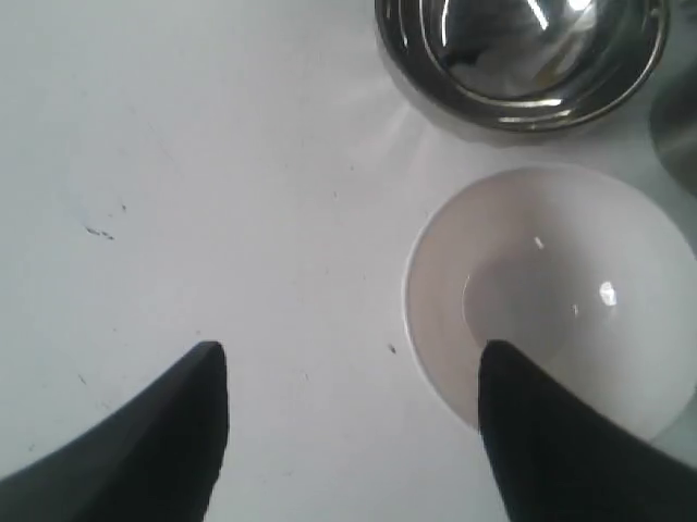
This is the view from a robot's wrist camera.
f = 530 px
For the fingertips to be even with the white bowl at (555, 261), the arm must advance 13 centimetres.
Compared with the fingertips, the white bowl sits off to the side by 10 centimetres to the right.
